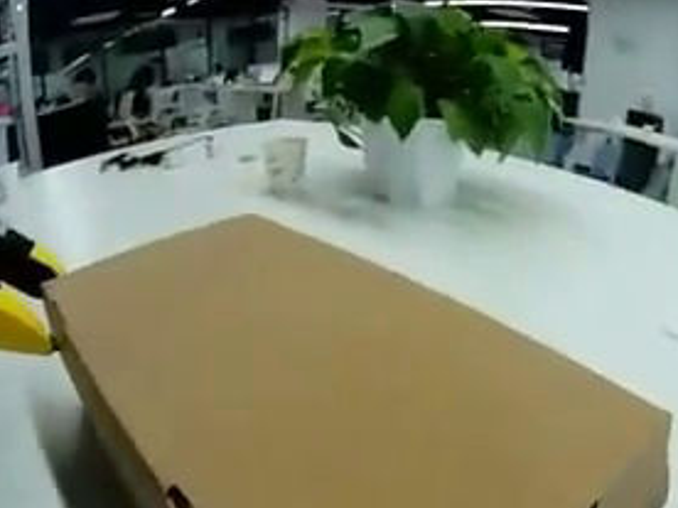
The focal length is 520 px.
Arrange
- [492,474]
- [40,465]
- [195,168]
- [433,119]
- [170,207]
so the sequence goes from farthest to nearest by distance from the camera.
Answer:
[195,168]
[170,207]
[433,119]
[40,465]
[492,474]

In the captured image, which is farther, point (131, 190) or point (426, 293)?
point (131, 190)

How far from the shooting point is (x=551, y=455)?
0.13 m

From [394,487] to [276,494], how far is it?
2.9 centimetres

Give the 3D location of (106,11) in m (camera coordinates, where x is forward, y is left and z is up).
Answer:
(5.475, 2.742, 3.195)

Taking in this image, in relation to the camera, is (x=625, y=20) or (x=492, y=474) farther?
(x=625, y=20)

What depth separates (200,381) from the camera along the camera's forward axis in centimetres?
16.2

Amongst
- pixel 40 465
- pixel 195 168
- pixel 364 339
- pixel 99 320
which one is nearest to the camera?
pixel 364 339

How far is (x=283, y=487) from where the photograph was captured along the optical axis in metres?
0.12

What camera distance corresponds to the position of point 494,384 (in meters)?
0.16

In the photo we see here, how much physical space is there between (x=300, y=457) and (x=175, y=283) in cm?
13.3

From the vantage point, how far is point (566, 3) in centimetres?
521.4

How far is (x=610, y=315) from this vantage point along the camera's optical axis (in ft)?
1.42

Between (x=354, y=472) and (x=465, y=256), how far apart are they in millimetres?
447

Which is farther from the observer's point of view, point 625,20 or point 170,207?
point 625,20

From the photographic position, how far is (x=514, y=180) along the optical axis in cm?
95.3

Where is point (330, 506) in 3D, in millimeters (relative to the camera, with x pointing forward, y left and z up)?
(112, 2, -59)

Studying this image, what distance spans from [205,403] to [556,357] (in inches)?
4.78

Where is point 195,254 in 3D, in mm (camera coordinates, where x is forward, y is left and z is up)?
(269, 75, 2)

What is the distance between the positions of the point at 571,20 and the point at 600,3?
0.55 meters

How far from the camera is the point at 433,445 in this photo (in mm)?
132

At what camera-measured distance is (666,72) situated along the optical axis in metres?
4.45

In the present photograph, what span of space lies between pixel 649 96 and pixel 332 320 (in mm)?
5729
